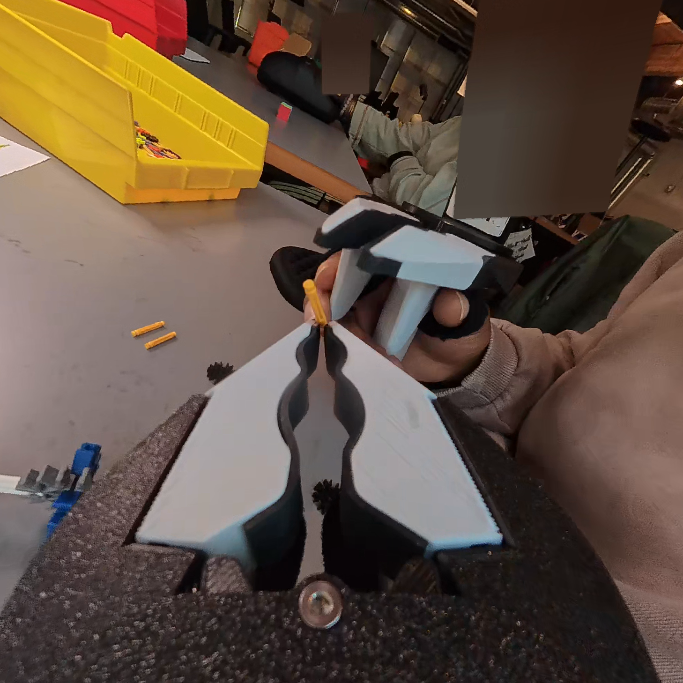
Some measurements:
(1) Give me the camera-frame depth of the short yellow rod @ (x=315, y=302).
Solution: The camera is 14.9 cm from the short yellow rod @ (x=315, y=302).
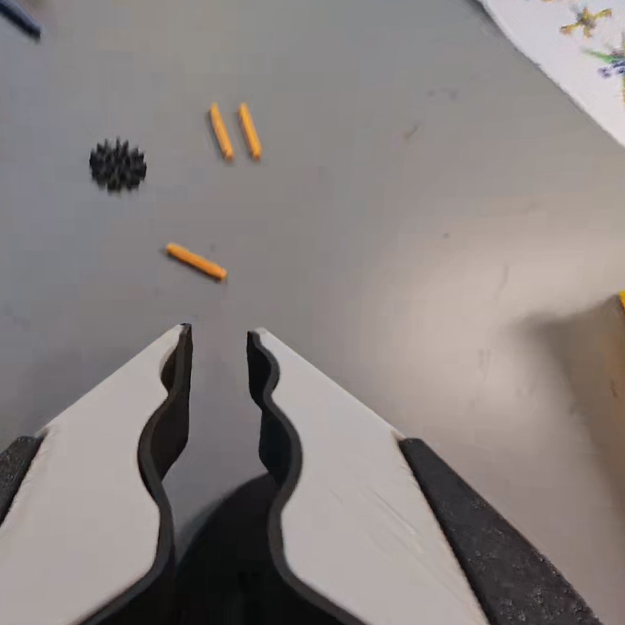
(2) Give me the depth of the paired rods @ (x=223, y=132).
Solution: The camera is 23.8 cm from the paired rods @ (x=223, y=132).
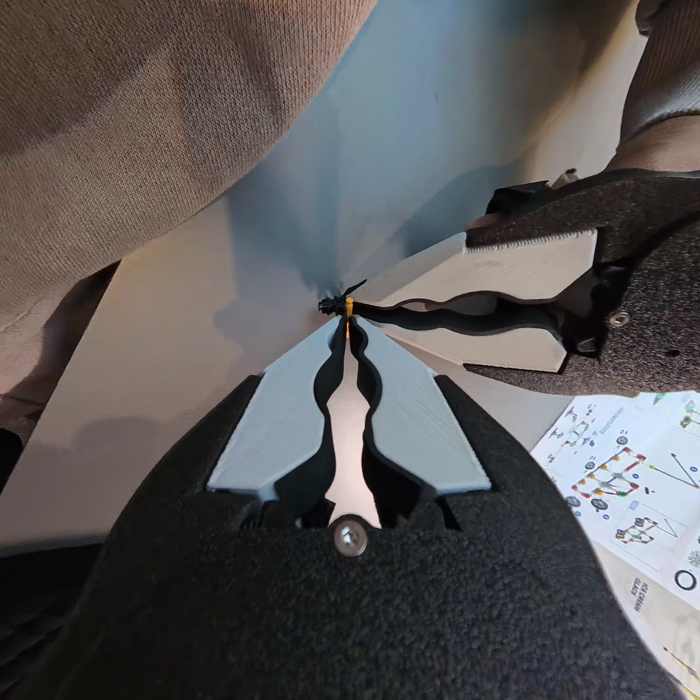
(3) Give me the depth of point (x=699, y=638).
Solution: The camera is 30.1 cm from point (x=699, y=638).
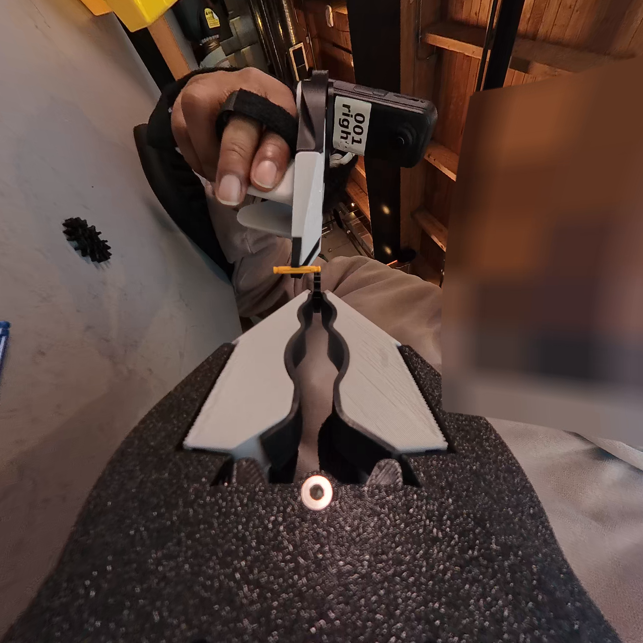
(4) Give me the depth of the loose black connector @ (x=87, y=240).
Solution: The camera is 13.6 cm from the loose black connector @ (x=87, y=240).
